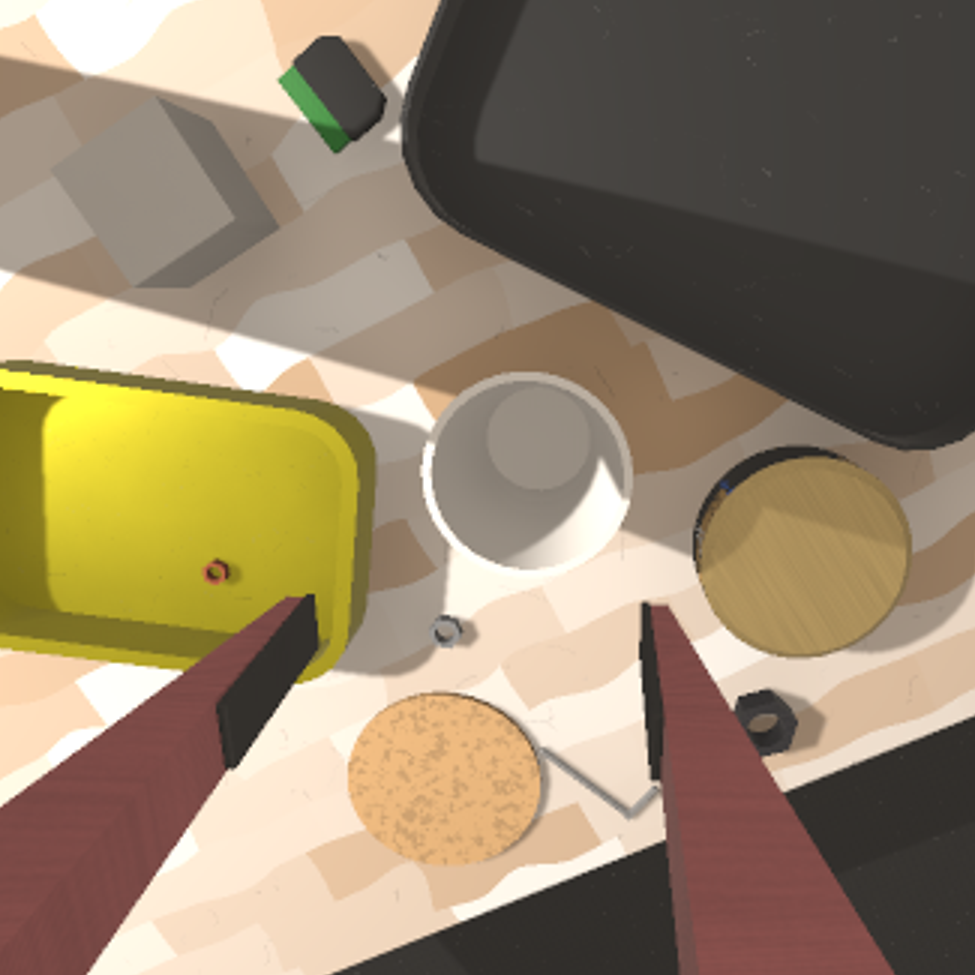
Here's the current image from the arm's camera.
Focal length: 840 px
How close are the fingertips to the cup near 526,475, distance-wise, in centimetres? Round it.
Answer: Roughly 20 centimetres.
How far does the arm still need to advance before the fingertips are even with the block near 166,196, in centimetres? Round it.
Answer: 17 centimetres in the pointing direction.
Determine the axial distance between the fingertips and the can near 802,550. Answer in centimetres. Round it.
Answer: About 17 centimetres, forward only.
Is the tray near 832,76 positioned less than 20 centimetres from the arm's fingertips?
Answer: No
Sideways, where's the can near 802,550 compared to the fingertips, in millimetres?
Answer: Around 102 millimetres right.
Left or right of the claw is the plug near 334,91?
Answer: For the plug near 334,91, it's left.
